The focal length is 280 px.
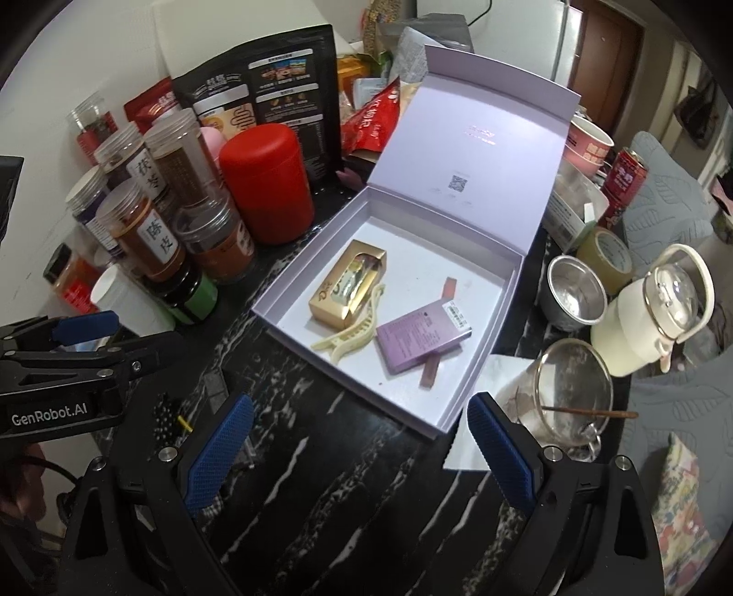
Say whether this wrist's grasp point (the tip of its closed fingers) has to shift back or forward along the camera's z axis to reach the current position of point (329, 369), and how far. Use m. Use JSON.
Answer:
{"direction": "forward", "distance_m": 0.137}

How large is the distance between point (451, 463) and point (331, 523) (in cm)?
13.3

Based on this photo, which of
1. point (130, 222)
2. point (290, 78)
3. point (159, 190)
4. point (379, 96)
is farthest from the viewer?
point (379, 96)

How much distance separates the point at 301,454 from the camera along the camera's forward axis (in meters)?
0.257

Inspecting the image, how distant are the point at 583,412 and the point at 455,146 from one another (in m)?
0.330

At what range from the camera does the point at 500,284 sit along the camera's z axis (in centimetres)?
32.9

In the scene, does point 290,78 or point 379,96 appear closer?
point 290,78

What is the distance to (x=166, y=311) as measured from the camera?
12.38 inches

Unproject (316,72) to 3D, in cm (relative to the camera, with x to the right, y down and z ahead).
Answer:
(-5.8, -31.1, 26.4)

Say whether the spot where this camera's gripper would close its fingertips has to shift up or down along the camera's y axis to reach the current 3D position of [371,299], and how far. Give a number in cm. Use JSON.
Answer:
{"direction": "up", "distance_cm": 5.1}

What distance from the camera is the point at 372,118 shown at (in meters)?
0.345

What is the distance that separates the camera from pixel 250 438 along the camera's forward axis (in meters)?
0.264

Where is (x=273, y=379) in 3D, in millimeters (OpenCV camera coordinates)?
(-96, 74, 296)

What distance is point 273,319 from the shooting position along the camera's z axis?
1.018 feet

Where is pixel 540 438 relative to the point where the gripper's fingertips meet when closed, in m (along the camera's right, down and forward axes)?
(0.143, 0.064, 0.047)

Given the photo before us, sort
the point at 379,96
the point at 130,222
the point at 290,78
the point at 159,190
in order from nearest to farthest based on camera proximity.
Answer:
the point at 130,222, the point at 159,190, the point at 290,78, the point at 379,96

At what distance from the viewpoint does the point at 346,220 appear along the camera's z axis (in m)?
0.346

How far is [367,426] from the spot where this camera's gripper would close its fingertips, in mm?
159

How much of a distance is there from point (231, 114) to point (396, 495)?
19.92 inches

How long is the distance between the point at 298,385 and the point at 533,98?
0.476 m

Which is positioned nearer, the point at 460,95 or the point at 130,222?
the point at 130,222

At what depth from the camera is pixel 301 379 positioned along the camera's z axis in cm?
29.4

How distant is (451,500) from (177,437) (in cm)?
30.8

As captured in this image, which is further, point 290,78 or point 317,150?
point 317,150

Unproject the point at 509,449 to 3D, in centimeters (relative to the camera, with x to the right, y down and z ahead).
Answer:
(4.7, 4.4, 7.3)

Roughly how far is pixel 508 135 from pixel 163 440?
0.560m

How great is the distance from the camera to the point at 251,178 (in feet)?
0.905
